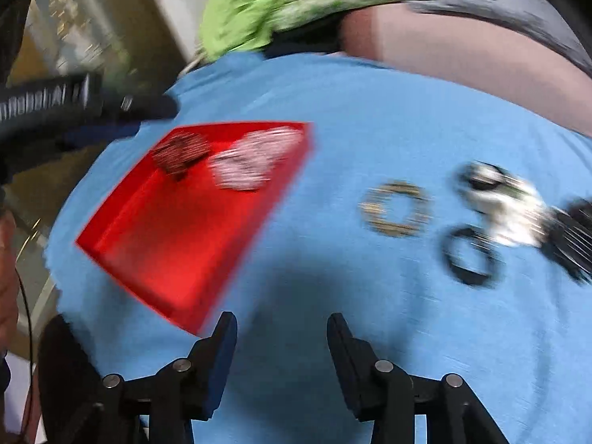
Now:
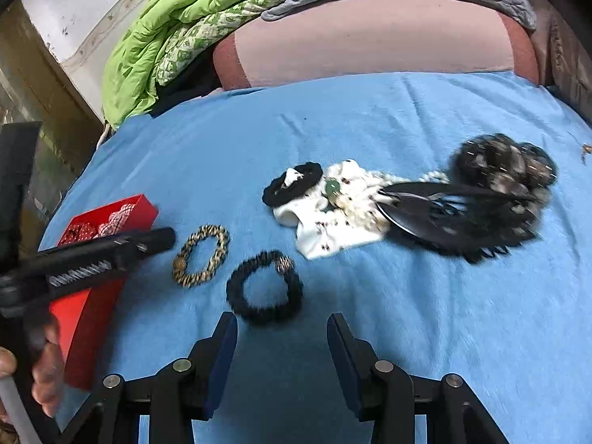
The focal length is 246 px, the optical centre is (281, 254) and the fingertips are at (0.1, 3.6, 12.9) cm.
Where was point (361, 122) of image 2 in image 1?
[508, 144]
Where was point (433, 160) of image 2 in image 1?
[556, 200]
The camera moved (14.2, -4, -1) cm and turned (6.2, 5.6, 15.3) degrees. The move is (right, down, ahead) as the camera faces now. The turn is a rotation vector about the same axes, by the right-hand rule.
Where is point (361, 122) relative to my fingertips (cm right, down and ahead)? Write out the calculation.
In image 1: (508, 144)
Lens distortion: too large to triangulate
Depth: about 24.8 cm
Right of the camera: about 9.4 cm
Down from the camera: about -15.6 cm
From the fingertips = (right, down, depth) - fingertips = (9.4, -15.6, 24.8) - (0.1, 3.6, 12.9) = (9.3, -19.2, 11.9) cm
Between the fingers? no
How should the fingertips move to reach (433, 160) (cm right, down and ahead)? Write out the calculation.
In image 1: (556, 200)
Lens distortion: too large to triangulate
Depth: about 18.3 cm
Right of the camera: about 14.1 cm
Down from the camera: about -8.7 cm
From the fingertips = (right, down, depth) - fingertips = (14.1, -8.7, 18.3) - (0.1, 3.6, 12.9) = (14.0, -12.3, 5.4) cm
Between the fingers? no
